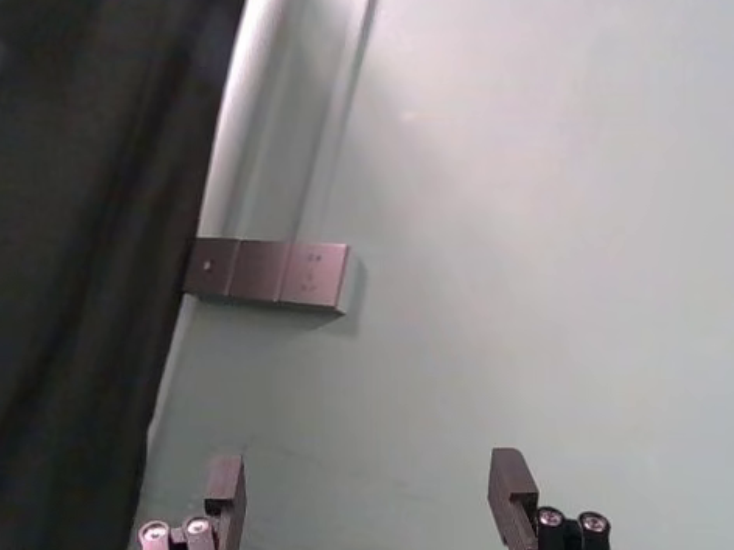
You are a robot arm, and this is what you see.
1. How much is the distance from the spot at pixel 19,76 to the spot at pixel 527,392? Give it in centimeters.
74.8 centimeters
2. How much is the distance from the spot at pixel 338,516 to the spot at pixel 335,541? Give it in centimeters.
2.7 centimeters
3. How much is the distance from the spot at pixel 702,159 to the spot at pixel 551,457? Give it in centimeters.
36.4 centimeters
